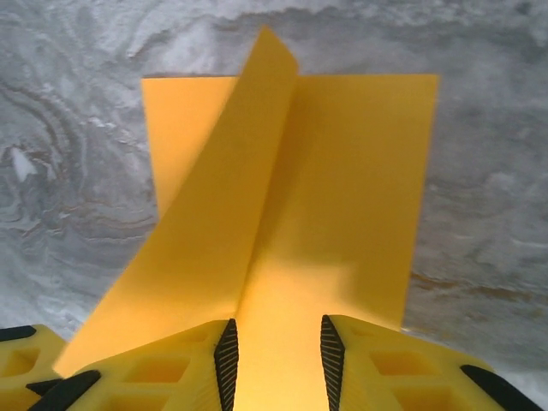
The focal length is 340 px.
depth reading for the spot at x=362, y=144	3.3 inches.
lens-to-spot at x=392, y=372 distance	2.9 inches.
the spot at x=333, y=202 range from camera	3.6 inches.
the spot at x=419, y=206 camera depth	3.3 inches.
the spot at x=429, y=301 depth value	3.6 inches.
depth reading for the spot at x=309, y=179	3.7 inches.
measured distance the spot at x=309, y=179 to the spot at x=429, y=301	1.8 inches.
